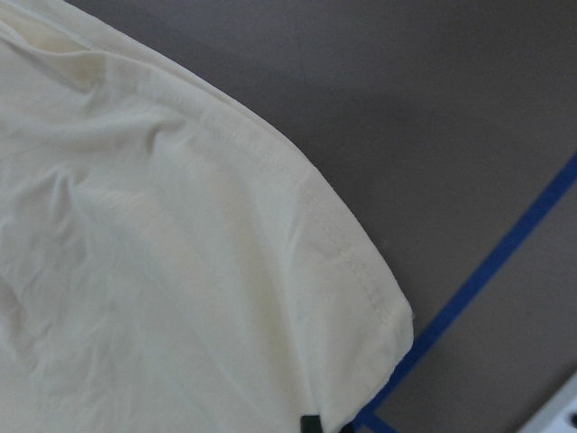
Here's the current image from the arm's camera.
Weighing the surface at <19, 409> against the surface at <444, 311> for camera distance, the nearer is the surface at <444, 311>.
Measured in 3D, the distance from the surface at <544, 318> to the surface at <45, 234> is 29.0 centimeters.
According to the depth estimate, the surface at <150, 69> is 23.5 centimeters from the camera.
